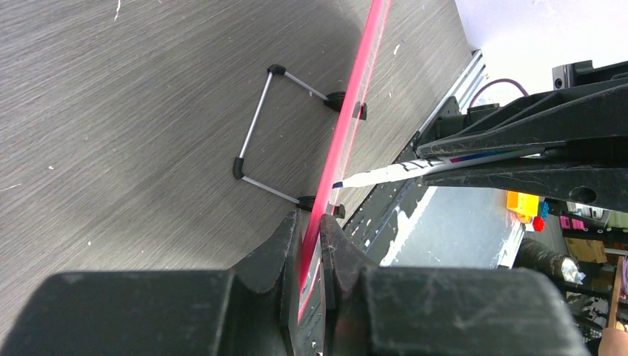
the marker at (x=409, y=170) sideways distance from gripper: 6 cm to the right
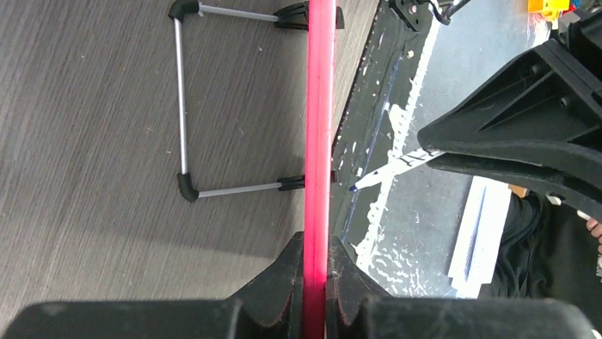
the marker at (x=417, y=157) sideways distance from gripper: 6 cm to the right
